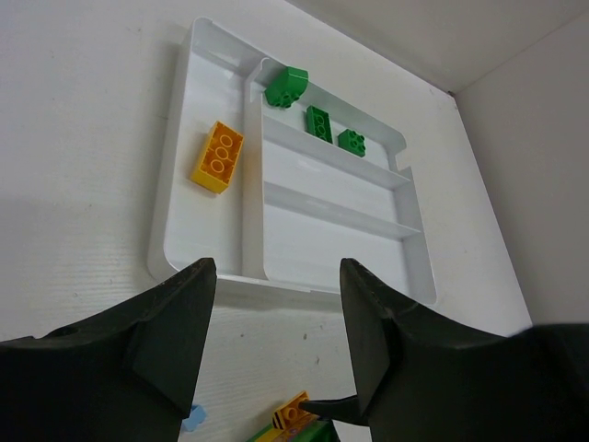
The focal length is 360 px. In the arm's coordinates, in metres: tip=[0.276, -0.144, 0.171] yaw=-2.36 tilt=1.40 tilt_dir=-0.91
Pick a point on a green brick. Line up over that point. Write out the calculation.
Green brick: at (317, 119)
Where the gripper would land: (158, 331)
Gap right in the image ≈ 0.154 m
Gap up in the image ≈ 0.286 m
Image right, in the arm's axes = (cos(yaw), sin(yaw)) = (cos(-2.36), sin(-2.36)) = (-0.710, -0.704)
Image up, in the arm's axes = (-sin(yaw), cos(yaw)) = (0.704, -0.710)
Move = gap right · image right + gap up · image up = 0.154 · (-0.710, -0.704) + 0.286 · (0.704, -0.710) = (0.092, -0.311) m
Goal = tip + move = (0.276, -0.144) + (0.092, -0.311) = (0.368, -0.455) m
Distance to move = √(0.092² + (-0.311)²) = 0.324 m
Already lined up (within 0.02 m)? 0.324 ≥ 0.02, so no
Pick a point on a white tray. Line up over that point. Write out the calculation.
White tray: at (306, 204)
Where the gripper would land: (158, 331)
Gap right in the image ≈ 0.129 m
Gap up in the image ≈ 0.145 m
Image right, in the arm's axes = (cos(yaw), sin(yaw)) = (cos(-2.36), sin(-2.36)) = (-0.710, -0.704)
Image up, in the arm's axes = (-sin(yaw), cos(yaw)) = (0.704, -0.710)
Move = gap right · image right + gap up · image up = 0.129 · (-0.710, -0.704) + 0.145 · (0.704, -0.710) = (0.010, -0.194) m
Goal = tip + move = (0.276, -0.144) + (0.010, -0.194) = (0.286, -0.338) m
Distance to move = √(0.010² + (-0.194)²) = 0.194 m
Already lined up (within 0.02 m)? 0.194 ≥ 0.02, so no
